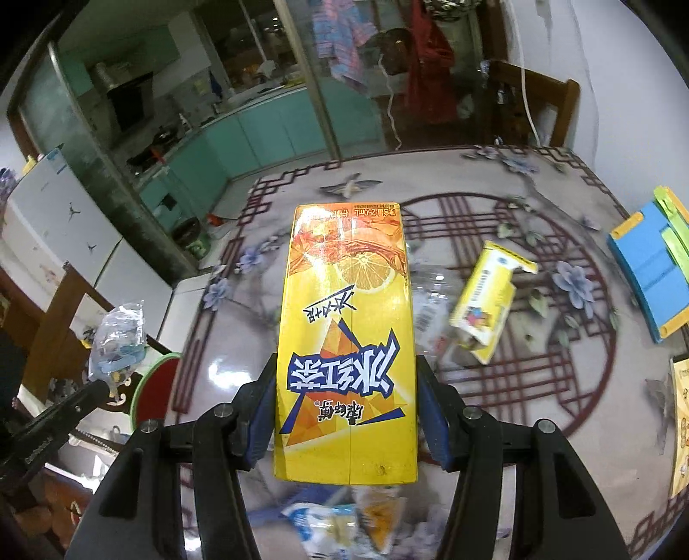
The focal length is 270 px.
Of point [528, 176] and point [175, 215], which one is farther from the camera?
point [175, 215]
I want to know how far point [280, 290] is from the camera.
40 cm
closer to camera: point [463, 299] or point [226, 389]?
point [463, 299]
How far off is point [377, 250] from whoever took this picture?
12 cm
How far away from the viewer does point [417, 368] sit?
10 cm
